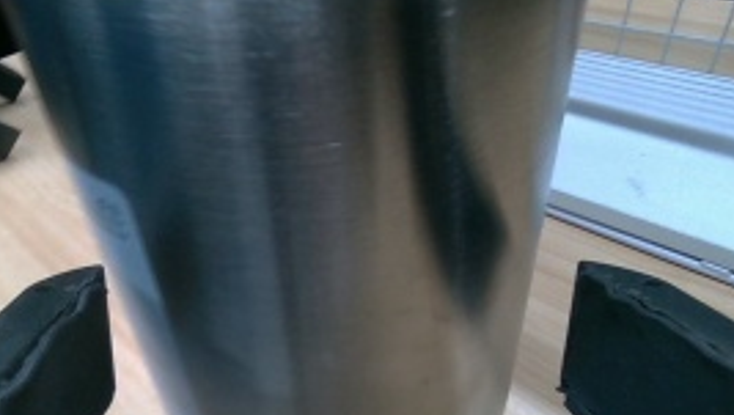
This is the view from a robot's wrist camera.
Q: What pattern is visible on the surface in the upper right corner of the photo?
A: A grid of thin crossing lines is visible there.
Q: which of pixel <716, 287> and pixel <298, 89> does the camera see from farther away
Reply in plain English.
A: Farther: pixel <716, 287>
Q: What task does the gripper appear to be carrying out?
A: It appears to be approaching or preparing to grasp a metallic cylindrical object positioned between its fingers.
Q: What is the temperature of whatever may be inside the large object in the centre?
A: The temperature of any contents cannot be determined from this photo.
